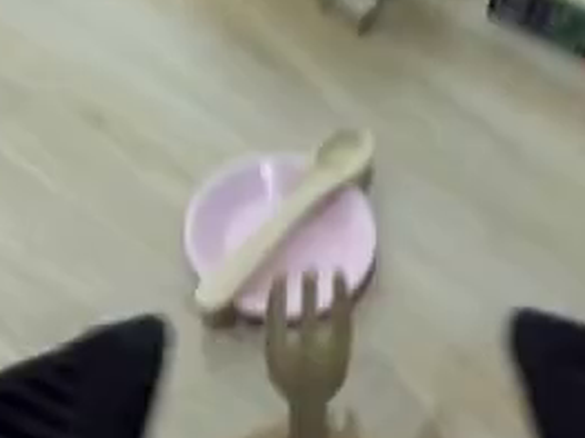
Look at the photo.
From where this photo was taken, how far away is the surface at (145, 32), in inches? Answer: 16.3 in
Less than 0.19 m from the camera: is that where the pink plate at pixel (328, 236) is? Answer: no
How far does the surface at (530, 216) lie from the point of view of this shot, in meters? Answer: 0.362 m
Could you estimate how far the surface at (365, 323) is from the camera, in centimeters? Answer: 32.6 cm
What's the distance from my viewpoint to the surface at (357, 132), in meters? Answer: 0.373 m
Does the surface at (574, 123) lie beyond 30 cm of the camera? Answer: yes
